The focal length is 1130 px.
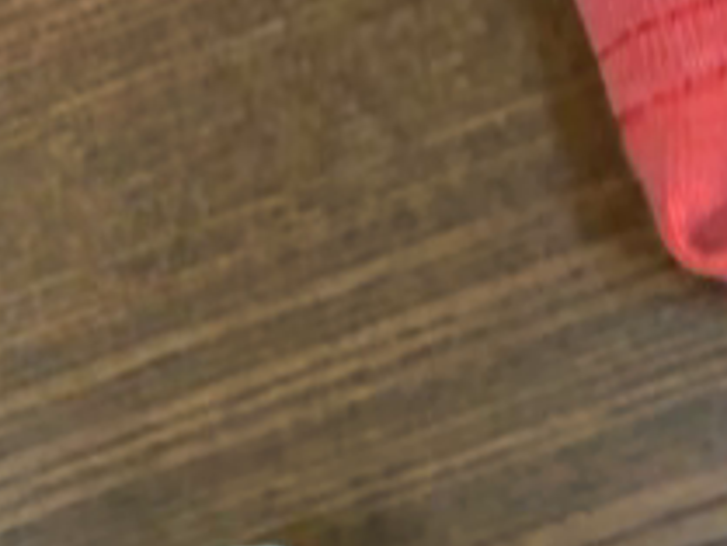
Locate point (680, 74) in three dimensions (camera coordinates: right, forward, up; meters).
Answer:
(0.026, 0.103, 0.017)

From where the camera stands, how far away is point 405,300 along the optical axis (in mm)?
107

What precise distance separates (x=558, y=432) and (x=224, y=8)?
0.051 m

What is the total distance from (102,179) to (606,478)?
0.054 metres

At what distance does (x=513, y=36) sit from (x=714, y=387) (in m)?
0.038

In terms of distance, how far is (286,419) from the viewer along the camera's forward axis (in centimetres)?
10.4

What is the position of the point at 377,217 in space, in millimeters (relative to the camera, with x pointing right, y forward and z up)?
(1, 108, 5)

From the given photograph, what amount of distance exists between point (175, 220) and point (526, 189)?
33mm

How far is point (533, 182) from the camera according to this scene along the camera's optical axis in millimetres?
110

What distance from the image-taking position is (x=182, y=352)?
4.12 inches

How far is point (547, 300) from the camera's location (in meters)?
0.108

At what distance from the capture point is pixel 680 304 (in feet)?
0.357

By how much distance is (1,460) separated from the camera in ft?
0.332

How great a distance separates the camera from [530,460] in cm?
10.5

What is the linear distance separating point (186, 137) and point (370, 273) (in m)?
0.022

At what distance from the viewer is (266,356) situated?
10.5 centimetres

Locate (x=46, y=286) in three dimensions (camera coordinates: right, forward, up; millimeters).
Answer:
(-30, 105, -1)

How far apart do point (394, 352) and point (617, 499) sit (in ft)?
0.078
